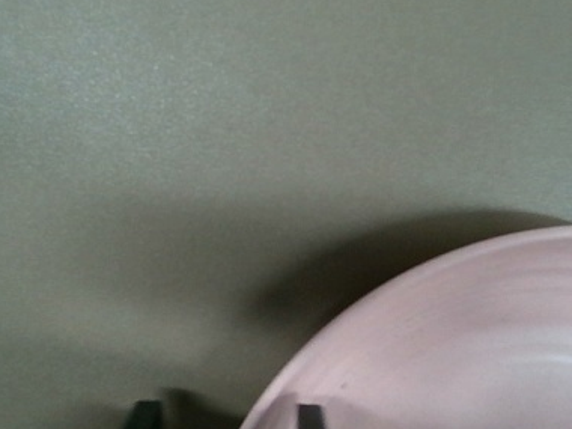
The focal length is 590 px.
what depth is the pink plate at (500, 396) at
About 17 cm.

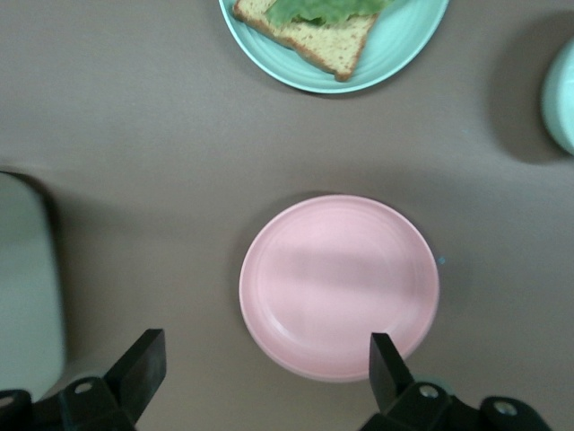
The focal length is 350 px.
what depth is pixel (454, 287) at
About 37 cm.

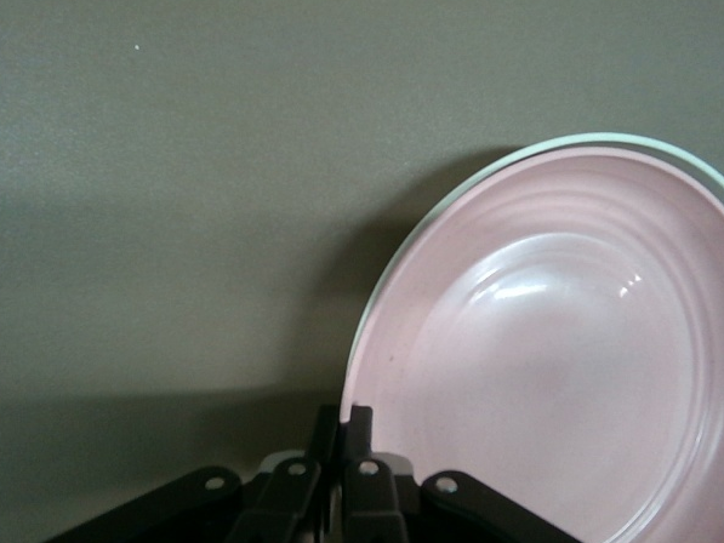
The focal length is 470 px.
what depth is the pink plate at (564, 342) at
About 18 cm.

